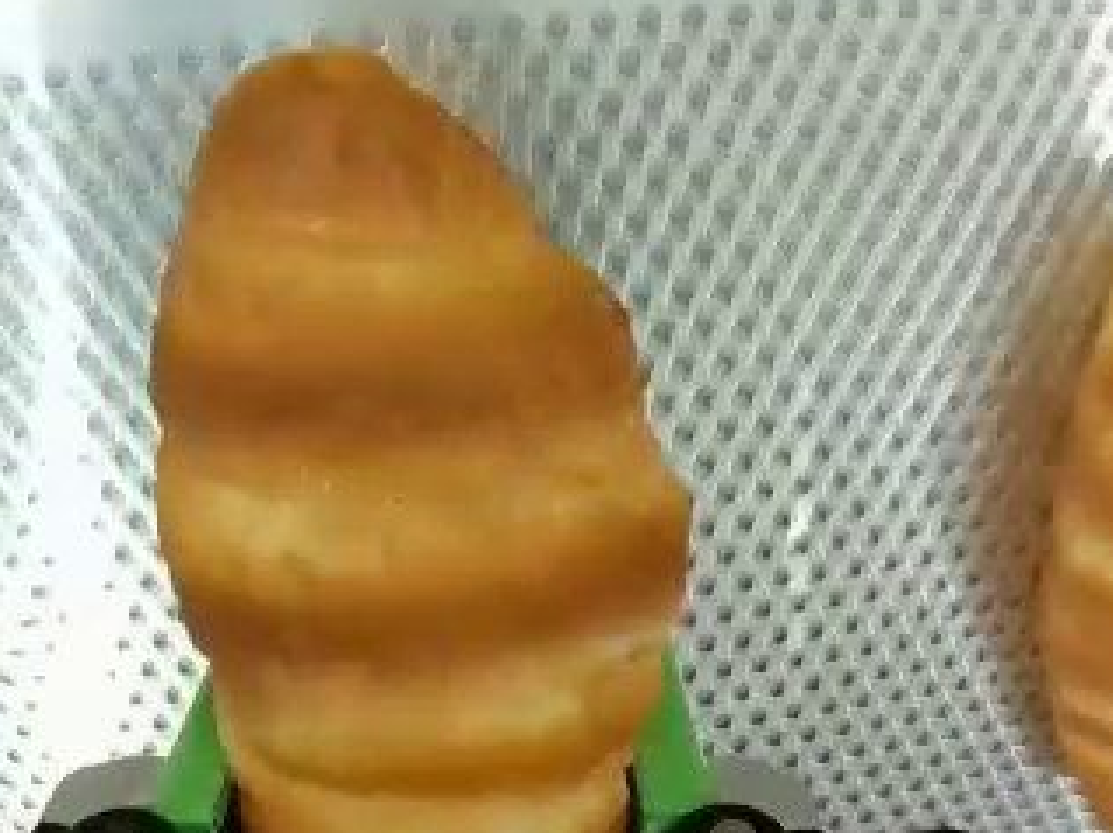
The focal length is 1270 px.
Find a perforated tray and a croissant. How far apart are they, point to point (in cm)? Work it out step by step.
Perforated tray: at (852, 113), depth ≈ 22.4 cm
Croissant: at (418, 491), depth ≈ 10.0 cm
Gap across the image ≈ 9.4 cm
Depth gap = 22.4 − 10.0 = 12.4 cm
Straight-line distance = √(gap across the image² + depth gap²) = √(9.4² + 12.4²) = 15.6 cm
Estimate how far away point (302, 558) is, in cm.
10.1
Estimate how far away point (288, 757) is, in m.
0.103
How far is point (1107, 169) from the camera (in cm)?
22.8
